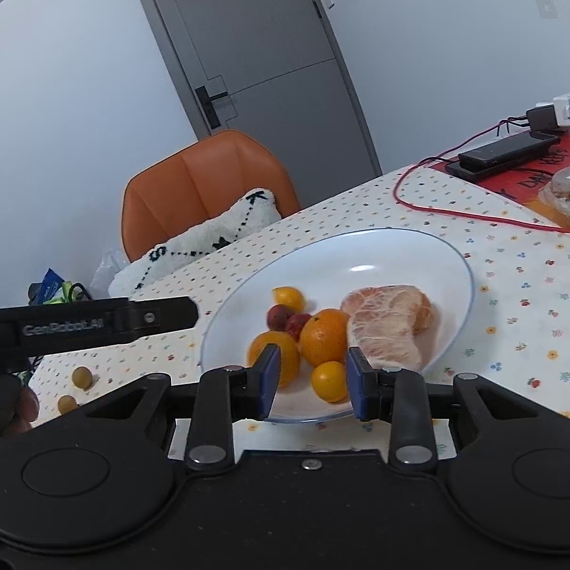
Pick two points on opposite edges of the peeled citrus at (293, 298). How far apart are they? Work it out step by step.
Physical span ~ 3.2 cm
Edge pixels: (272, 290), (305, 304)
Apparent span = sqrt((305 - 272)**2 + (304 - 290)**2) = 36 px
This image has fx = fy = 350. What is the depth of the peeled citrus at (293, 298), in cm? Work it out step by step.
Depth = focal length * physical span / apparent span = 350 * 3.2 / 36 = 31.1 cm
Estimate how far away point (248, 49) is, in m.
1.567
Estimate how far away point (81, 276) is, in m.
1.775
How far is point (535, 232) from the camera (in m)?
0.290
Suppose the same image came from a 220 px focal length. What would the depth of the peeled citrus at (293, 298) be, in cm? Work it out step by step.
Depth = focal length * physical span / apparent span = 220 * 3.2 / 36 = 19.6 cm
